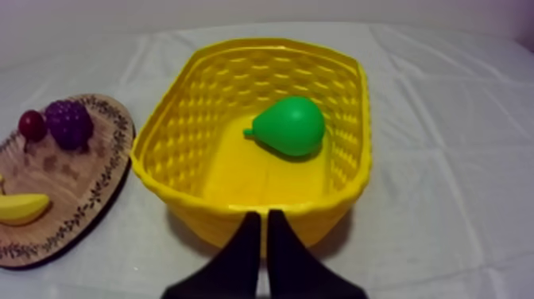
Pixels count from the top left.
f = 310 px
Q: Which sits closer to the camera, the round wooden board @ [95, 187] or the small red fruit @ [32, 125], in this frame?
A: I'd say the round wooden board.
Q: How wide is the green pear @ [291, 125], for grasping purposes in mm?
A: About 71 mm across.
Q: The yellow basket @ [167, 151] or the green pear @ [291, 125]: which one is farther away from the camera?
A: The green pear is further away.
